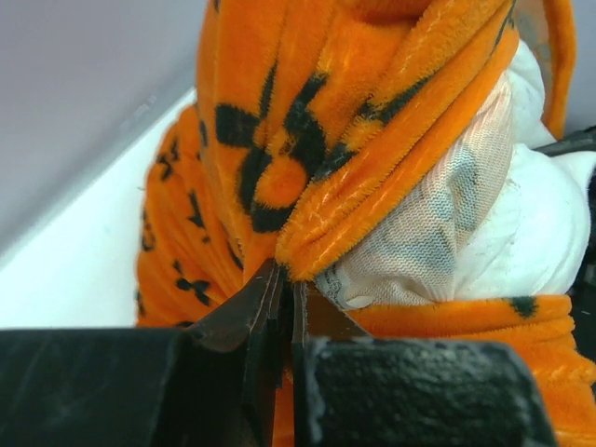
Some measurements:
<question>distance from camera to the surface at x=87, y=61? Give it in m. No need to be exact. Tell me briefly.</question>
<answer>Looking through the camera, the surface at x=87, y=61 is about 0.49m away.</answer>
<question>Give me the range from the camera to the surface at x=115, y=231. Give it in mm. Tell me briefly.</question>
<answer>The estimated depth of the surface at x=115, y=231 from the camera is 569mm.</answer>
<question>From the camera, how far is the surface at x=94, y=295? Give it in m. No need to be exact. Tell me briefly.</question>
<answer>The distance from the camera to the surface at x=94, y=295 is 0.53m.</answer>
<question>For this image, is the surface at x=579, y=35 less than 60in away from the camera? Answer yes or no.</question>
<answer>Yes.</answer>
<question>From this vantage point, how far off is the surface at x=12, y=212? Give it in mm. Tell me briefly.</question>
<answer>From where the picture was taken, the surface at x=12, y=212 is about 505mm away.</answer>
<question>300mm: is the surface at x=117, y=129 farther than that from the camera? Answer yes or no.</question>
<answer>Yes.</answer>
